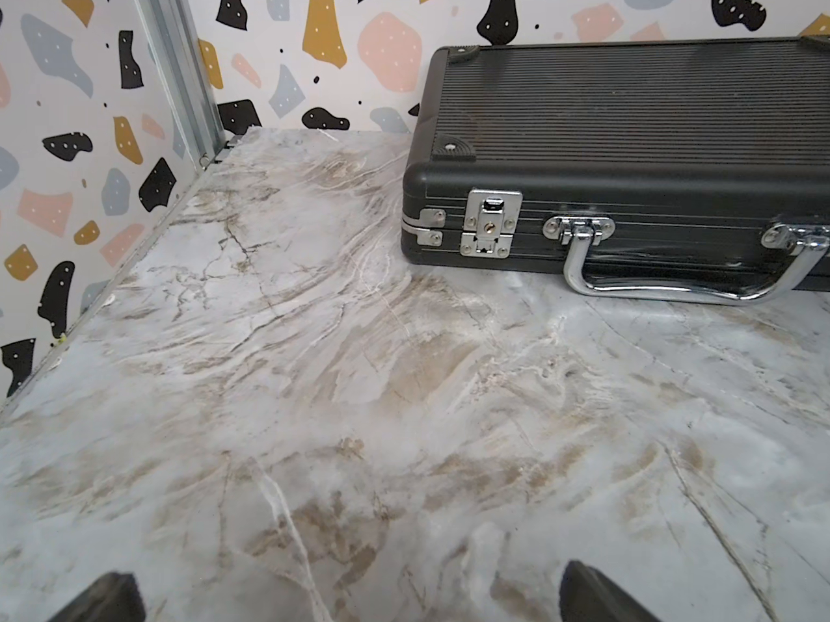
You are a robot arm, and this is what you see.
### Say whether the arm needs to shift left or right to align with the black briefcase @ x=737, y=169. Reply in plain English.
In this image, the black briefcase @ x=737, y=169 sits on the gripper's right.

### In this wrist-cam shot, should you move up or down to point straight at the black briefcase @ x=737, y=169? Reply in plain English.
To point straight at the black briefcase @ x=737, y=169, the robot's hand shifts in its camera picture up.

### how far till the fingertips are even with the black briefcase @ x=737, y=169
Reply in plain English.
The forward offset of the black briefcase @ x=737, y=169 from the gripper's fingertips along the approach axis is 16.5 cm.

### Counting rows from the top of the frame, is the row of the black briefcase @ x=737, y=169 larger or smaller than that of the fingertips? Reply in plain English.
The row number is smaller for the black briefcase @ x=737, y=169.

